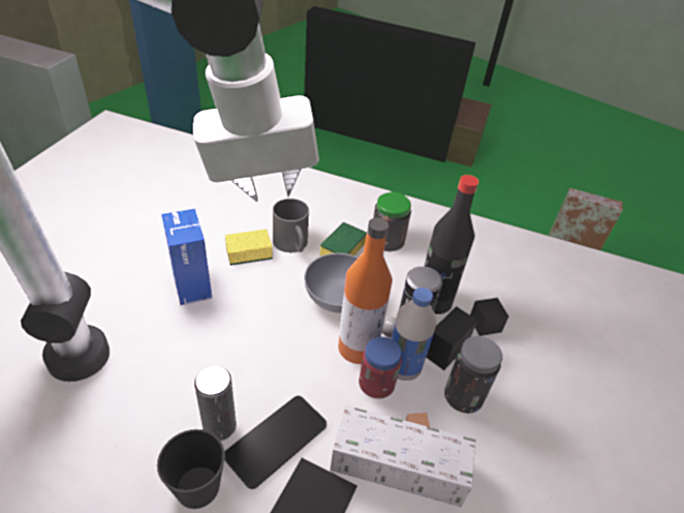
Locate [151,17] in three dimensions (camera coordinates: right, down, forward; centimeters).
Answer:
(-76.6, -96.2, 218.6)

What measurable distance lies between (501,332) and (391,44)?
188.9 centimetres

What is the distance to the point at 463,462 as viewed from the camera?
0.787 metres

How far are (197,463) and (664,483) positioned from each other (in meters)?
0.736

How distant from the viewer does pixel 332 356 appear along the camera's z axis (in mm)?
988

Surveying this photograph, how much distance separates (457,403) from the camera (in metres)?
0.908

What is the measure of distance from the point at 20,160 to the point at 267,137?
168.4cm

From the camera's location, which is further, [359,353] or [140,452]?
[359,353]

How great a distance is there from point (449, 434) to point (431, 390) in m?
0.138

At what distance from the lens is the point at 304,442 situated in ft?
2.806

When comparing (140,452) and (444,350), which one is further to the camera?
(444,350)

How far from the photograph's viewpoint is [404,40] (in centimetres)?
252.0

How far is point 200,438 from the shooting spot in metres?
0.779

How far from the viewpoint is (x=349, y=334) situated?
0.932 metres

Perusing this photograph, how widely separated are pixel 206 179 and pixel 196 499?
80.7cm

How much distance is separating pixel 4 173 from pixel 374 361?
573mm

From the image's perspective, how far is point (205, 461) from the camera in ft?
2.657

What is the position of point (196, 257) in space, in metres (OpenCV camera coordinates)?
(-0.261, 0.001, 0.978)

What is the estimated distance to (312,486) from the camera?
809 mm

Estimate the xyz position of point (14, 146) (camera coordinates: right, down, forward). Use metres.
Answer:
(-1.118, -0.376, 1.869)
